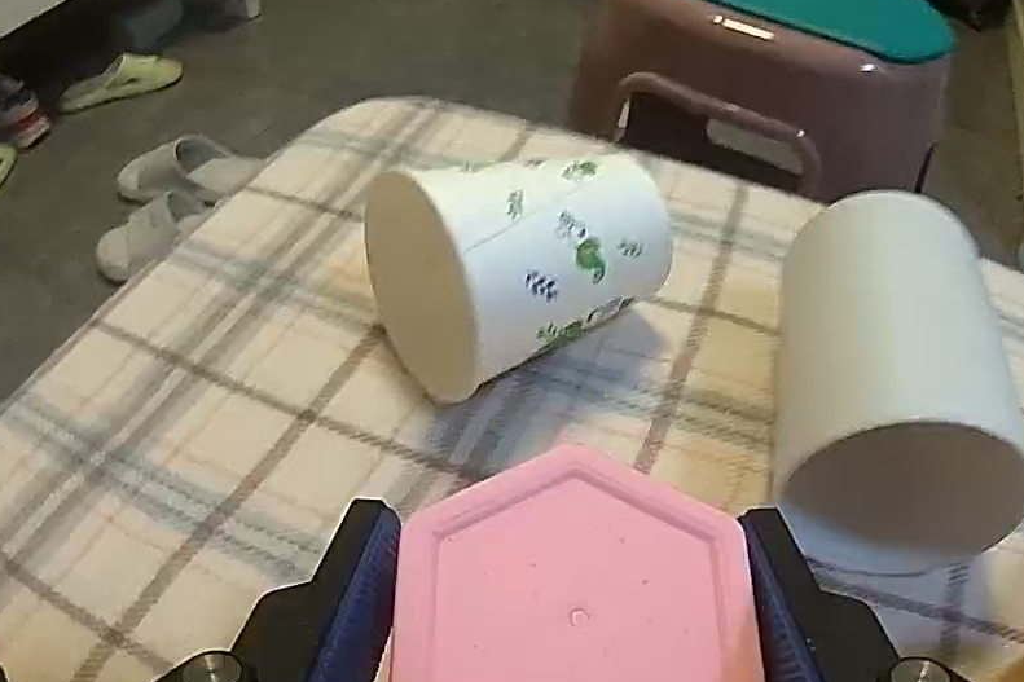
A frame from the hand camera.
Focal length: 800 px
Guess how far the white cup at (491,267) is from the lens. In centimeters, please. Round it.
Approx. 21 centimeters
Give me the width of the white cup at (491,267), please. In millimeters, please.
Approx. 57 millimeters
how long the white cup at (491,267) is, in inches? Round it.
Approx. 4 inches
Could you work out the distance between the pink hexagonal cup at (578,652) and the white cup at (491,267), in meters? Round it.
Approx. 0.13 meters
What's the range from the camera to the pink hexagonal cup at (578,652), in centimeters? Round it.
Approx. 9 centimeters
